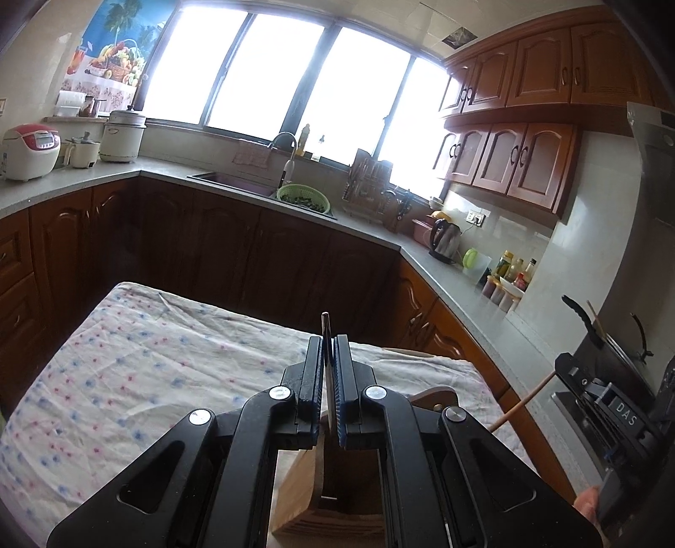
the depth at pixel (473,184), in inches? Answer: It's 46.6 inches away.
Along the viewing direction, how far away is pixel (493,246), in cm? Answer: Looks like 128.6 centimeters.
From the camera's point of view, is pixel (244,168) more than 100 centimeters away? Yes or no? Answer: yes
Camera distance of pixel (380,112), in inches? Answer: 65.0 inches from the camera.
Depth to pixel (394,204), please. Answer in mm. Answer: Around 1567 millimeters.
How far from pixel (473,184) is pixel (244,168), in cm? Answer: roughly 140.2 centimeters
